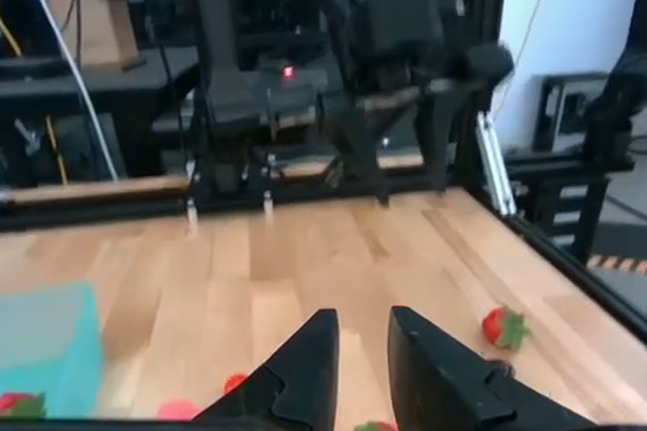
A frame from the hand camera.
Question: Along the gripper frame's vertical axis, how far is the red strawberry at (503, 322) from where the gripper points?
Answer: Down by 13.8 cm.

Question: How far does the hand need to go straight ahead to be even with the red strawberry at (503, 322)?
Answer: About 25.4 cm.

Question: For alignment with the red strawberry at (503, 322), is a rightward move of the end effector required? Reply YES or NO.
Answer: YES.

